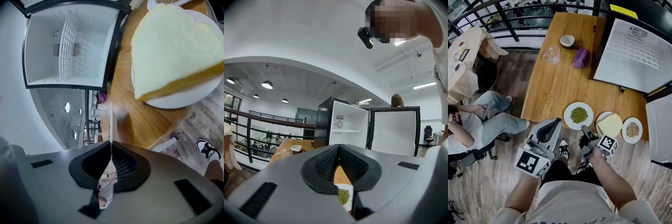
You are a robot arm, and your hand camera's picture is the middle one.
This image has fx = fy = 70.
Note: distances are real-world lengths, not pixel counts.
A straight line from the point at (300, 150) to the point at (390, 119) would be thirty inches long.
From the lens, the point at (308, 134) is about one hundred fifty-three inches away.
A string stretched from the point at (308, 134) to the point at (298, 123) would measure one hundred thirty-one inches.
